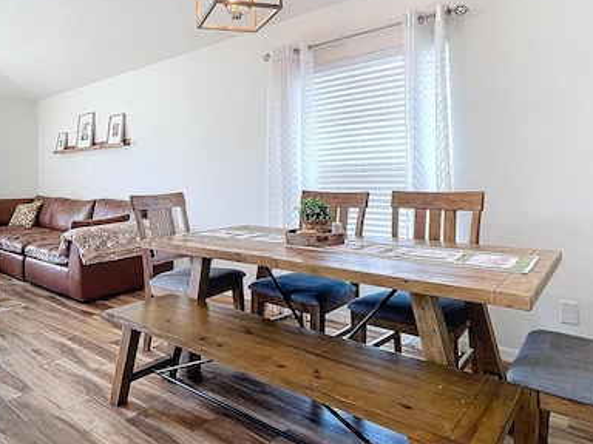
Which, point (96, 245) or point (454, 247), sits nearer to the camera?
point (454, 247)

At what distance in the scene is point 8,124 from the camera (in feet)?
18.6

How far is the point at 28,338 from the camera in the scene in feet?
9.13

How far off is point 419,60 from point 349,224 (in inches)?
46.4

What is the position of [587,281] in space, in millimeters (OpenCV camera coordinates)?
(1508, 287, 2545)

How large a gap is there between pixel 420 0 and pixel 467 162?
1116mm

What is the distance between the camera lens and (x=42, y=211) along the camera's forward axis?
17.5 feet

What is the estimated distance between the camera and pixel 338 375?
61.4 inches

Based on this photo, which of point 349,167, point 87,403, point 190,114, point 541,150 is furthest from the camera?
point 190,114

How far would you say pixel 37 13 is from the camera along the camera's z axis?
3504 mm

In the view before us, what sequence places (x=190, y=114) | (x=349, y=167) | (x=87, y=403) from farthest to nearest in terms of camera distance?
(x=190, y=114)
(x=349, y=167)
(x=87, y=403)

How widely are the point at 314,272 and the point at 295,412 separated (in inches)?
32.8

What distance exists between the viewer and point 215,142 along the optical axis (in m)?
3.90

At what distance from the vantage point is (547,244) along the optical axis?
2618mm

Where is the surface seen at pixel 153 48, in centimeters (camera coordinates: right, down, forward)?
(-148, -181, 399)

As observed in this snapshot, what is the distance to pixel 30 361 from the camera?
2.46 metres

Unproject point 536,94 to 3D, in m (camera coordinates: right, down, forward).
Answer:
(1.33, -0.74, 2.55)

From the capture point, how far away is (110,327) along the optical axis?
10.0 ft

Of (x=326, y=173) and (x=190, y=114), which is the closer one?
(x=326, y=173)

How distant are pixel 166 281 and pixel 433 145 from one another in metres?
1.90

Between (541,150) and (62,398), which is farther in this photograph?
(541,150)

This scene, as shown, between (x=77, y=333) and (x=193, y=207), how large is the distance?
5.42ft

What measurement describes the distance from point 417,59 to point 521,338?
179cm
